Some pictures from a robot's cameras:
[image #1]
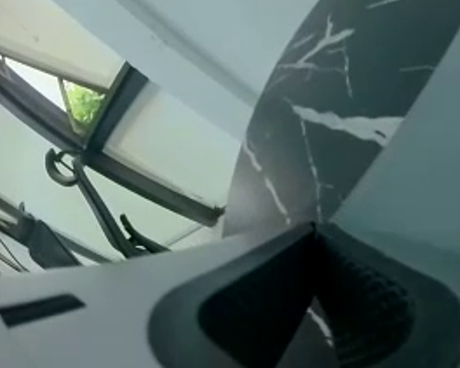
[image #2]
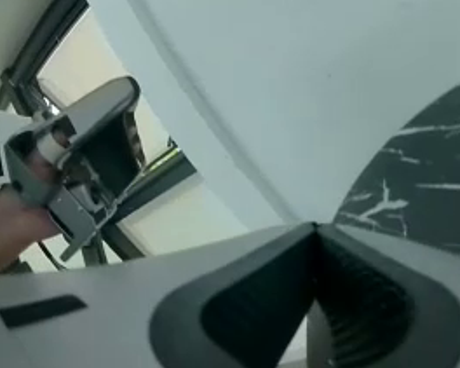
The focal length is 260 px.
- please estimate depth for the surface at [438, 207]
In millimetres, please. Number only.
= 303
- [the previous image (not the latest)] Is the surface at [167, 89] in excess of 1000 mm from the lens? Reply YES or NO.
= NO
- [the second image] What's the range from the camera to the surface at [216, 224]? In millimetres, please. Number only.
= 1303
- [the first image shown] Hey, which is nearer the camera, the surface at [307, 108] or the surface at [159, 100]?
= surface at [307, 108]
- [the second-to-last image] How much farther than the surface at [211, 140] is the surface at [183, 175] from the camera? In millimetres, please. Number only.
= 264
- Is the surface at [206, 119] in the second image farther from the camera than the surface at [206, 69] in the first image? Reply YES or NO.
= YES
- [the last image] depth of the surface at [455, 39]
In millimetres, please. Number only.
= 385
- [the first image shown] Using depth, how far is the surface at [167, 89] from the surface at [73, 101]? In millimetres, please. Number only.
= 1008
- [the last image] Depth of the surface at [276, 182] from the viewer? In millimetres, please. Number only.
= 726
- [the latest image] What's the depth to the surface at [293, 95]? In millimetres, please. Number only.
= 586
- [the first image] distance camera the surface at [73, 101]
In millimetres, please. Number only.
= 1339
